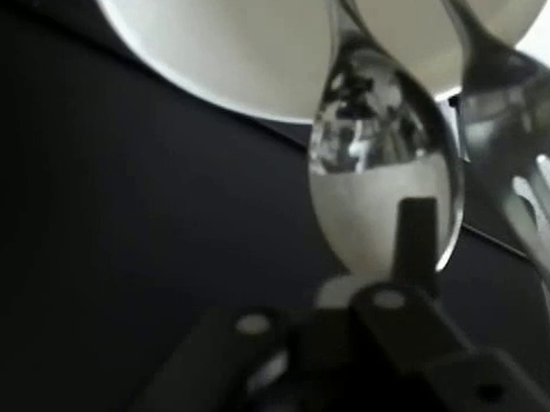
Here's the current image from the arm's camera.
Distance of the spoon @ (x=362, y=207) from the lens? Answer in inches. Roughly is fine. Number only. 6
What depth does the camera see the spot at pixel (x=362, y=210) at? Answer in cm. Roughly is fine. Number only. 16
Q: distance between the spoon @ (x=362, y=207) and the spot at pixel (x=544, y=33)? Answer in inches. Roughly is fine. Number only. 8
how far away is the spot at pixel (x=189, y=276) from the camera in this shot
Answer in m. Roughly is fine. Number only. 0.20
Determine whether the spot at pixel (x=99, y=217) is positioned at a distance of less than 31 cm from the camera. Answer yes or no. yes
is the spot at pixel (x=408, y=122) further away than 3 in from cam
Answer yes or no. yes
